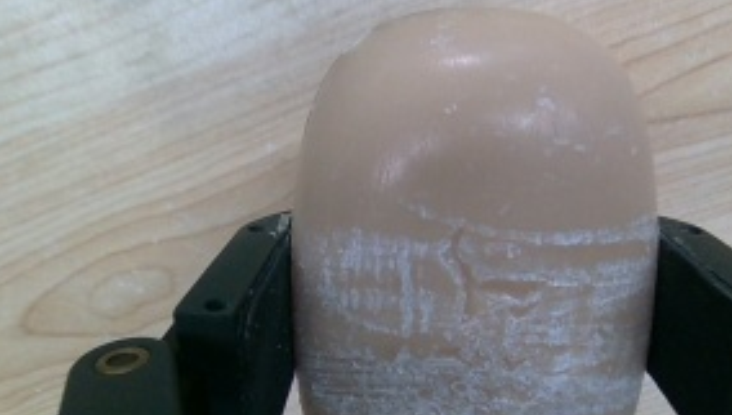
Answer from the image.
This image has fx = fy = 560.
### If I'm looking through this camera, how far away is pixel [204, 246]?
About 0.154 m.

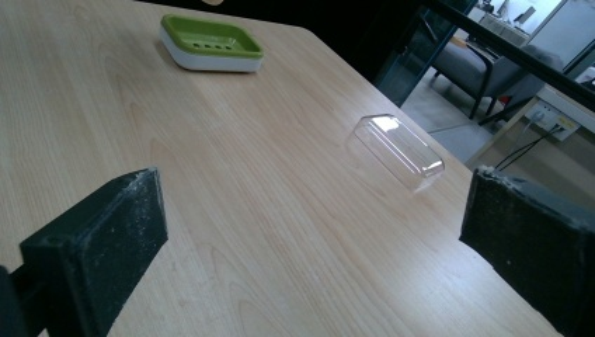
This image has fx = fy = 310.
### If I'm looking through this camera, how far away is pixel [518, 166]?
About 1.334 m.

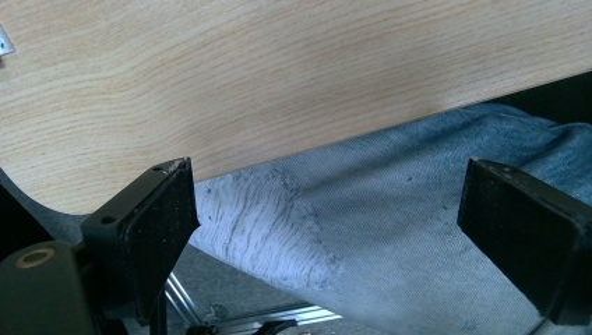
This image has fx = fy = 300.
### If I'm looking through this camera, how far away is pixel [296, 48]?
About 0.096 m.

